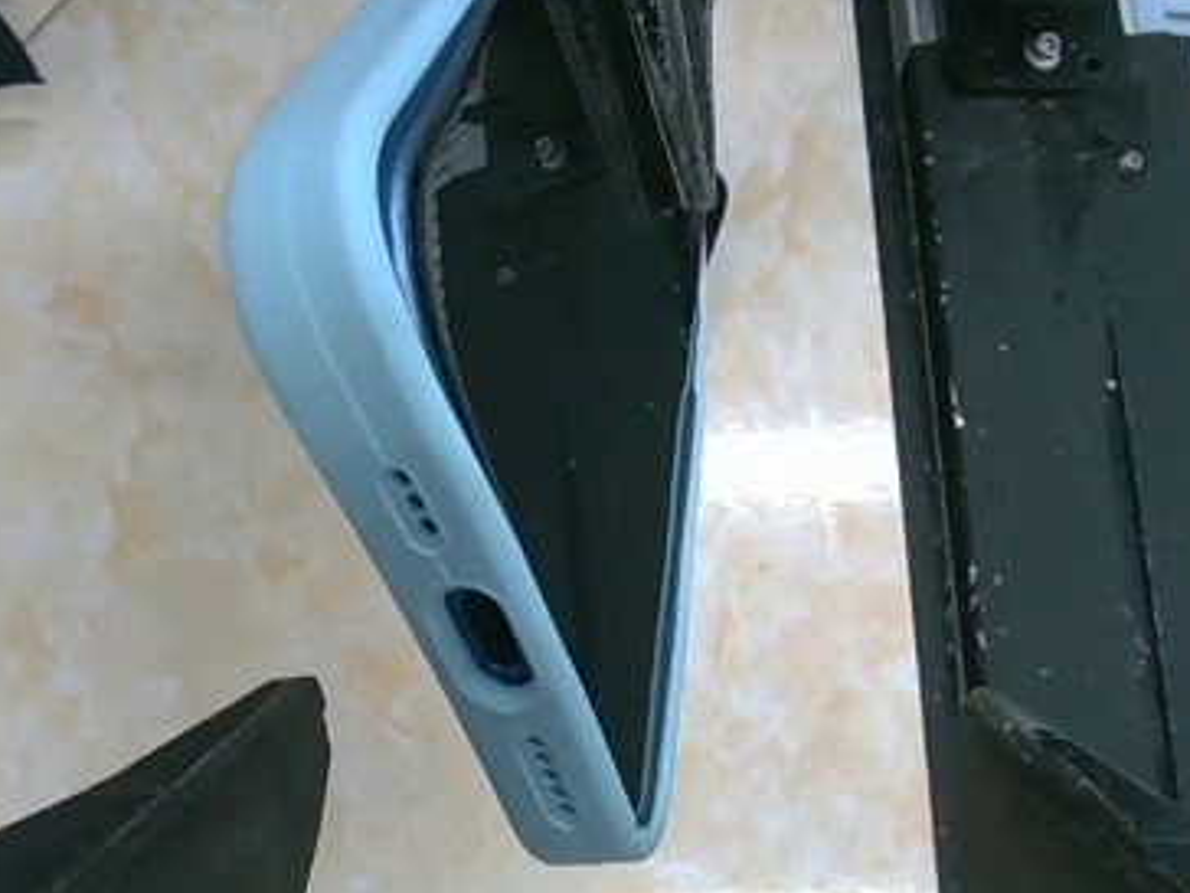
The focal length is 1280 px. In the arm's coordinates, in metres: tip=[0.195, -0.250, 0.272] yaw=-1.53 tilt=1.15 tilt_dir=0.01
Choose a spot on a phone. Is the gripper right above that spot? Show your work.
Phone: pixel (482, 381)
Going straight down, the gripper lands at: (626, 725)
Offset right in the picture ≈ -0.014 m
Offset up in the picture ≈ 0.018 m
Picture right, in the arm's axes = (cos(yaw), sin(yaw)) = (cos(-1.53), sin(-1.53)) = (0.041, -0.999)
Picture up, in the arm's axes = (-sin(yaw), cos(yaw)) = (0.999, 0.041)
Move = offset right × picture right + offset up × picture up = -0.014 × (0.041, -0.999) + 0.018 × (0.999, 0.041) = (0.017, 0.015) m
New position = tip + move = (0.195, -0.250) + (0.017, 0.015) = (0.212, -0.235) m
Distance to move = √(0.017² + 0.015²) = 0.023 m
Lined up (within 0.02 m)? 0.023 ≥ 0.02, so no
